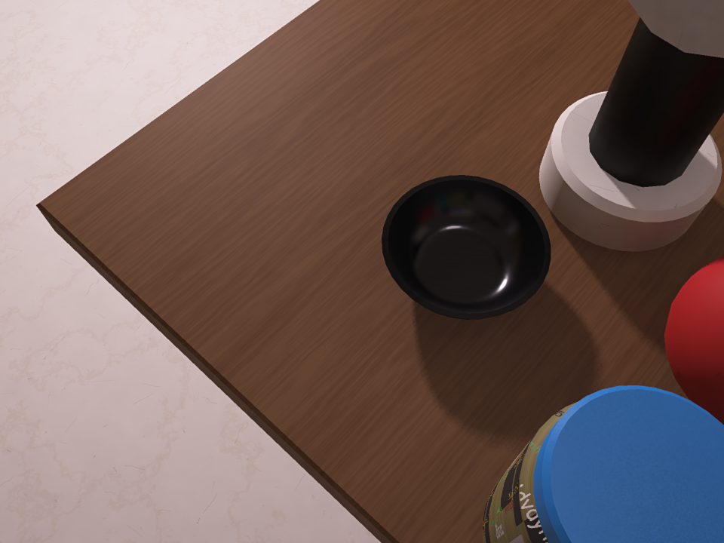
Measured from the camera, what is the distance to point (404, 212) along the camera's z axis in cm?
33.9

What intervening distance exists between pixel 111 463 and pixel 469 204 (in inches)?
31.14

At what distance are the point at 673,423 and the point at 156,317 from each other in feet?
0.78

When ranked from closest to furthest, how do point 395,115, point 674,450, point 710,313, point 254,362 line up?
point 674,450 < point 710,313 < point 254,362 < point 395,115

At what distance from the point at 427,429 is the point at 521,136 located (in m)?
0.18

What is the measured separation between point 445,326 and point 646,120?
5.10 inches

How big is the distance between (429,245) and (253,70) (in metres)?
0.16

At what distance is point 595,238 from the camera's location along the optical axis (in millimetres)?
344

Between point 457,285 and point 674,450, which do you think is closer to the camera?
point 674,450

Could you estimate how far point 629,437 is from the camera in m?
0.20

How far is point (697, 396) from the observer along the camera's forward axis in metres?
0.28

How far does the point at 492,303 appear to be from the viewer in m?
0.33

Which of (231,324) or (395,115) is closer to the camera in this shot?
(231,324)

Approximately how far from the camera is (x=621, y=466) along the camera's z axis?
19.6 cm

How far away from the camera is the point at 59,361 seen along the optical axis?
3.374 ft

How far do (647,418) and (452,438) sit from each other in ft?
0.37

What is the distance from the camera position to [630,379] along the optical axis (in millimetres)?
316

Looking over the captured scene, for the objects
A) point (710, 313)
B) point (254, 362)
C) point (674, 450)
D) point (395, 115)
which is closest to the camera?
point (674, 450)

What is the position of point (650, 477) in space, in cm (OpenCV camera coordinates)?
(8.3, 5.9, 19.4)

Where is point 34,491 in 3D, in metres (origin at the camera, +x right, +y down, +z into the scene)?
(-0.454, 0.304, 0.935)

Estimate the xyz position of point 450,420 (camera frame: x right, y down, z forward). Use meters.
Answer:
(0.040, 0.068, 0.306)

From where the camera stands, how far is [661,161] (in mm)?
310

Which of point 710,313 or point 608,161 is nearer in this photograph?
point 710,313
